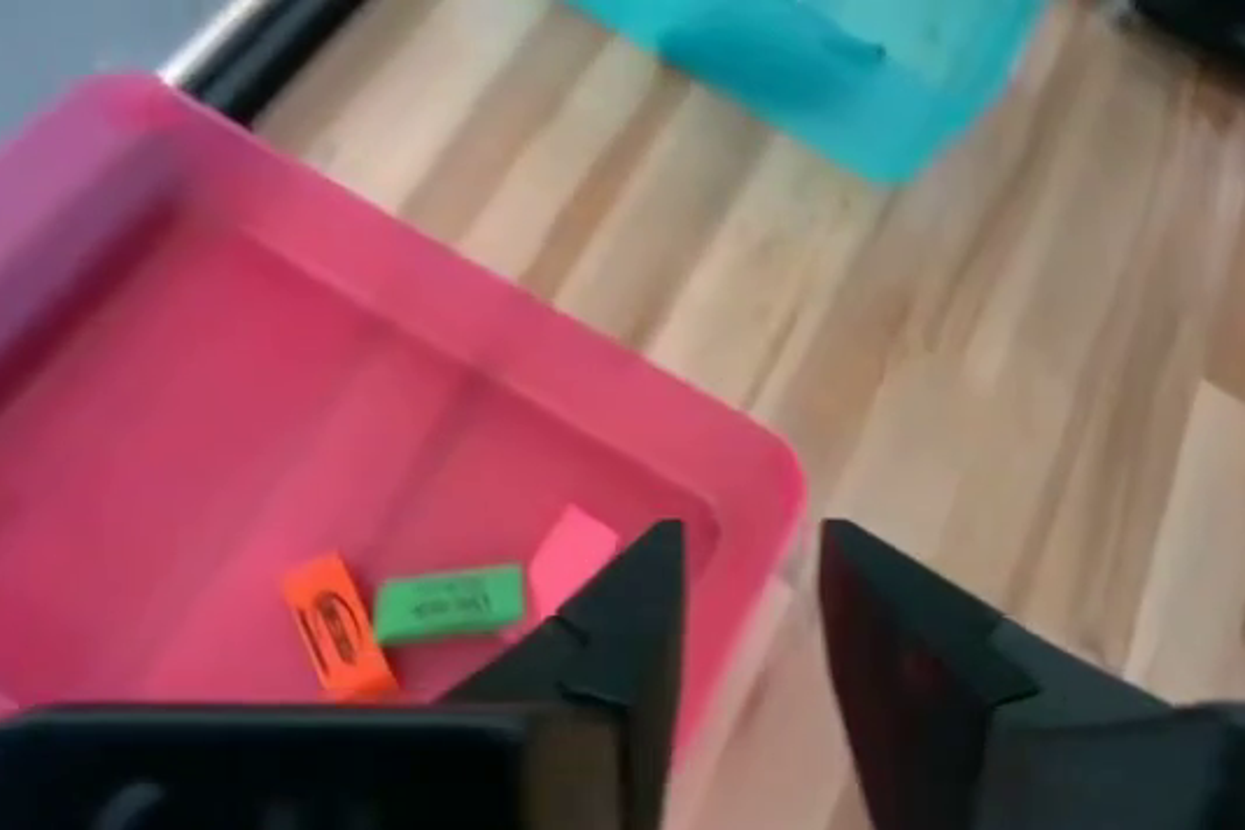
If the arm slides the orange eraser at pixel (325, 602) to the left in the image, does that move it toward or away from the pink eraser at pixel (579, 546)?
away from

From the camera's view, is the claim 'the pink eraser at pixel (579, 546) is not left of the orange eraser at pixel (325, 602)' mistaken?
no

